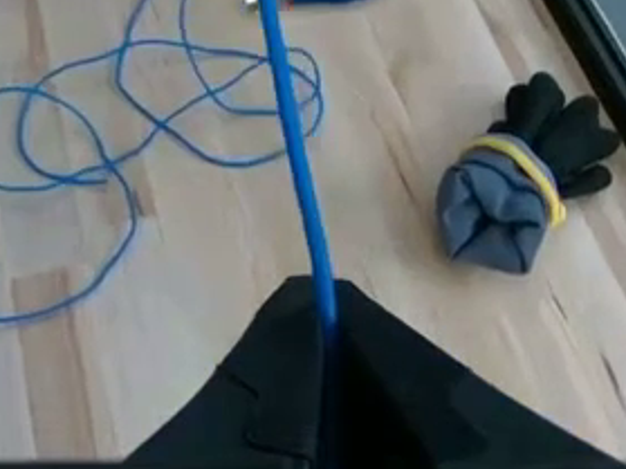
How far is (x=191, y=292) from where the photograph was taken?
0.41 metres

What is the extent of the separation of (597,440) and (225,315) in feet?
0.71

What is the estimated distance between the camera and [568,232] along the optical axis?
18.46 inches

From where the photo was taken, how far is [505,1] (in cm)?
53.7

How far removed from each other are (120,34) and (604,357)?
35.9 centimetres

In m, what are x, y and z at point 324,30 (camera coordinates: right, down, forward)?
(0.007, -0.141, 0.496)

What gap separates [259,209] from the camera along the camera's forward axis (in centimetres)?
43.4

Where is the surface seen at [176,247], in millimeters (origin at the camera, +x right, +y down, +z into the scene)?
(-79, 7, 415)

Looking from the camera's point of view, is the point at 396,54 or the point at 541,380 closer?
the point at 541,380

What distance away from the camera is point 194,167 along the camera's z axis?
1.432 feet

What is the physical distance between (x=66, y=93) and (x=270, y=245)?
0.16 meters

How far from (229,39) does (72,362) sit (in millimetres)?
233

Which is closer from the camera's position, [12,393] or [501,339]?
[12,393]

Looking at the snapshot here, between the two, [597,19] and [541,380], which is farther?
[597,19]

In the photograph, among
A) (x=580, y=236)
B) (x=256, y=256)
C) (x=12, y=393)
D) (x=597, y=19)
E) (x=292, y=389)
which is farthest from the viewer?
(x=597, y=19)

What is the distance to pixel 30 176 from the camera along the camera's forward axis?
41.3 centimetres

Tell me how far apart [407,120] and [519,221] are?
0.11 m

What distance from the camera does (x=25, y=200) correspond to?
1.337ft

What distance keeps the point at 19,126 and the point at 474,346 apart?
0.30 meters

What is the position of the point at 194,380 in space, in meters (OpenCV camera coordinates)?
(-0.064, 0.077, 0.388)

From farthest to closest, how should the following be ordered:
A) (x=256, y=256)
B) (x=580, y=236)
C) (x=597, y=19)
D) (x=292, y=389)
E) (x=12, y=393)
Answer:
1. (x=597, y=19)
2. (x=580, y=236)
3. (x=256, y=256)
4. (x=12, y=393)
5. (x=292, y=389)

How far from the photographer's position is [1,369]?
370mm

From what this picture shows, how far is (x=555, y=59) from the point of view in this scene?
524 mm
